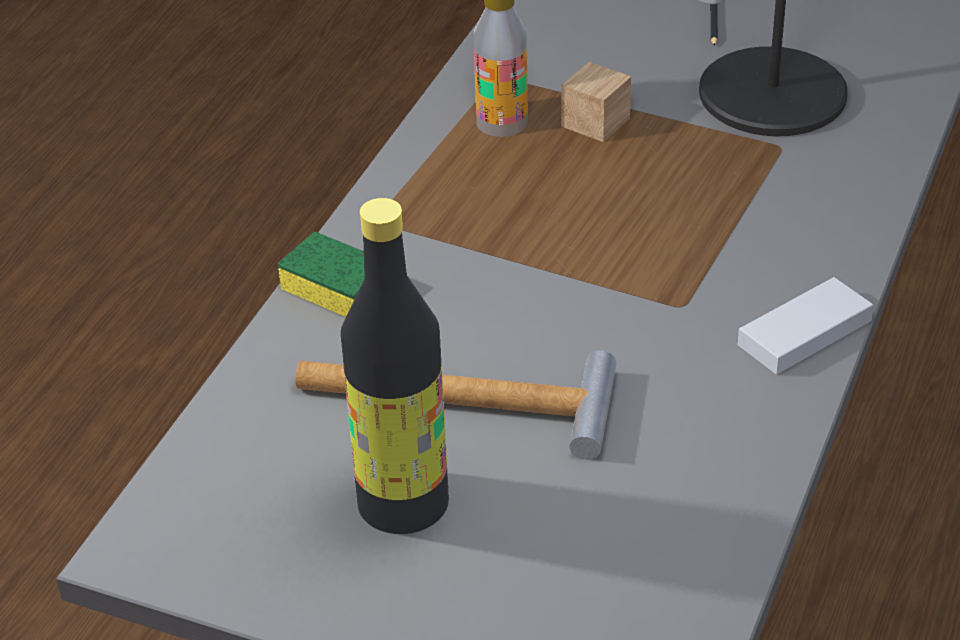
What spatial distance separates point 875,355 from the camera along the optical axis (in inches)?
113.05

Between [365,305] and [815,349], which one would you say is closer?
[365,305]

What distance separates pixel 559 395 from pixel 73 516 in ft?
4.05

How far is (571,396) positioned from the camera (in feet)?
5.33

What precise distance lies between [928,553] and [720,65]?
86.9 centimetres

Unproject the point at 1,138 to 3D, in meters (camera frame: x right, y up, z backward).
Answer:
(-0.851, 0.323, -3.373)

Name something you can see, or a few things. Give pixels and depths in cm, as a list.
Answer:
- block (595, 101): 192.4 cm
- hammer (512, 396): 163.2 cm

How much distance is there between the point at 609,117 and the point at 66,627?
107.7 cm

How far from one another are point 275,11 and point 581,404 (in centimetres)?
221.7

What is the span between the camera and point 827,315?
66.99 inches

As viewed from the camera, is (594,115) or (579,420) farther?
(594,115)

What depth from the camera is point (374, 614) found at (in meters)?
1.48

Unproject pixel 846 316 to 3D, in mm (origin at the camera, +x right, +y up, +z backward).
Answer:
(329, 3, -1700)

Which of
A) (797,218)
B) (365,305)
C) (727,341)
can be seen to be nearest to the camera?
(365,305)

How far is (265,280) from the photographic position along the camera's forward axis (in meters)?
3.05

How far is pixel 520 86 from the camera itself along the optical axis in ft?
6.34

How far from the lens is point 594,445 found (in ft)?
5.21

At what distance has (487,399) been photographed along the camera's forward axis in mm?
1636
